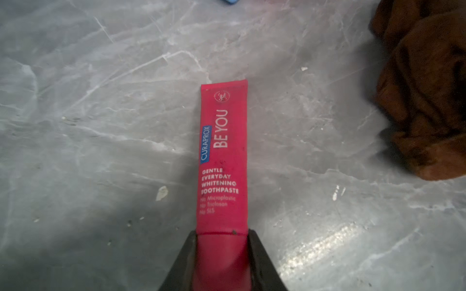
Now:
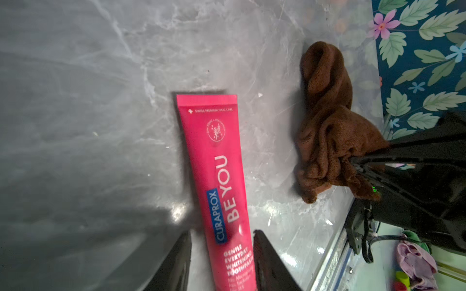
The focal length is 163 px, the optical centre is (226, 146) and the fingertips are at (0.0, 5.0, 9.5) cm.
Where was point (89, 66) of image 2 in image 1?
[184, 78]
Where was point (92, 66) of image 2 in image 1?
[185, 78]
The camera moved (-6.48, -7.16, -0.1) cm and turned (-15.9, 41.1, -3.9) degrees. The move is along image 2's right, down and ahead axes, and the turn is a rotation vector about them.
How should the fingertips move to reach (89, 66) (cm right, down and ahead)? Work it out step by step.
Match in image 1: (184, 78)
Lens distortion: small
Corrected for the turn = (184, 78) rotated by (15.9, -41.1, 3.9) degrees = (-50, -93)
Parallax in y = -93 - 66 = -159 px
Pixels from centre = -93 - 146 = -239 px
Depth = (focal length * move down - pixels from centre * move ahead) / parallax = (163 * (-7.16) - (-239) * (-0.1)) / (-159) = (-1167.08 - 23.9) / (-159) = -1190.98 / (-159) = 7.5 cm
Right of the camera ~ -6.3 cm
Down from the camera ~ -3.4 cm
From the fingertips = (right, down, depth) - fingertips = (-6.3, -3.4, 7.5) - (0.0, 5.0, 9.5) = (-6.3, -8.4, -2.0) cm
Between the fingers? no
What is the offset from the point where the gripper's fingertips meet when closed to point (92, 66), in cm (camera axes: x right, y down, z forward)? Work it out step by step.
Match in image 1: (185, 78)
Lens distortion: small
Corrected for the turn = (185, 78) rotated by (15.9, -41.1, 3.9) degrees = (-45, -91)
Parallax in y = -91 - 66 = -157 px
Pixels from centre = -91 - 146 = -237 px
Depth = (focal length * move down - pixels from centre * move ahead) / parallax = (163 * (-7.16) - (-237) * (-0.1)) / (-157) = (-1167.08 - 23.7) / (-157) = -1190.78 / (-157) = 7.6 cm
Right of the camera ~ -6.3 cm
Down from the camera ~ -3.5 cm
From the fingertips = (right, down, depth) - fingertips = (-6.3, -3.5, 7.6) - (0.0, 5.0, 9.5) = (-6.3, -8.5, -1.9) cm
Between the fingers? no
